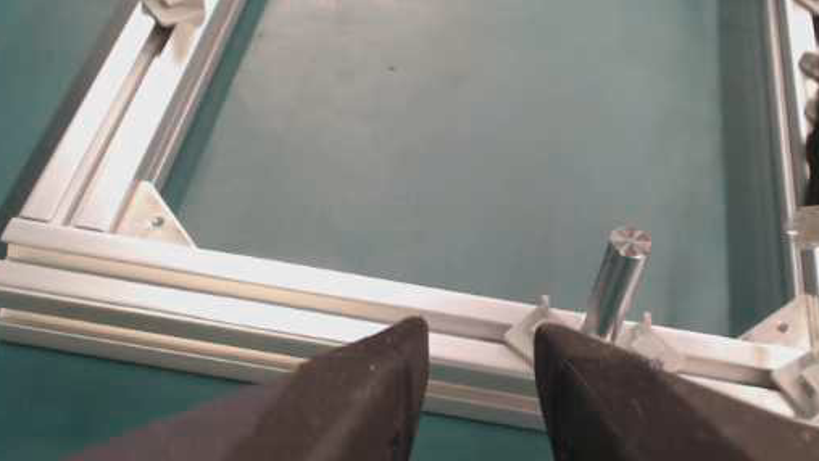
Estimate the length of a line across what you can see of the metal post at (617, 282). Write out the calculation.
Real size ≈ 1.2 cm
Edges: (597, 276), (636, 289)
Apparent size = √((636 - 597)² + (289 - 276)²) = 41 px
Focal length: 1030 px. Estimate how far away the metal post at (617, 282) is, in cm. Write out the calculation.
Distance from the camera = focal length · real size / apparent size = 1030 · 1.2 / 41 = 30.1 cm
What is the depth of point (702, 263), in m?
0.397
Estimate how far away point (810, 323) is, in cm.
35.7
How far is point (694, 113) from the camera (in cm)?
45.5
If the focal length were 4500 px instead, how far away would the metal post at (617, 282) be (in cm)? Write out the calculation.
Distance from the camera = focal length · real size / apparent size = 4500 · 1.2 / 41 = 131.7 cm
